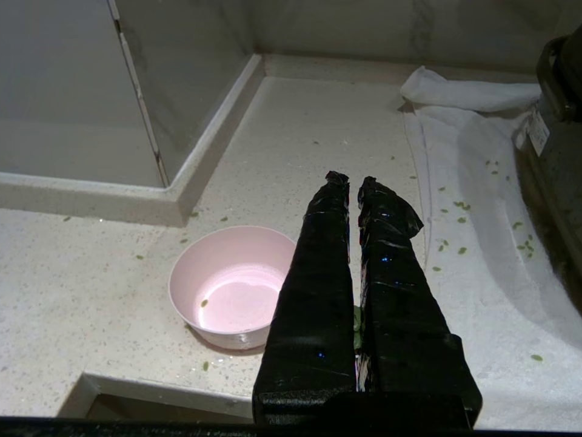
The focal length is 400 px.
depth to point 170,24 (inches): 15.9
point 515,70 distance from viewpoint (inches): 26.3
point 296,71 ↔ point 515,70 distance (inches): 15.0
lens-to-point 460,73 distance (inches): 26.4
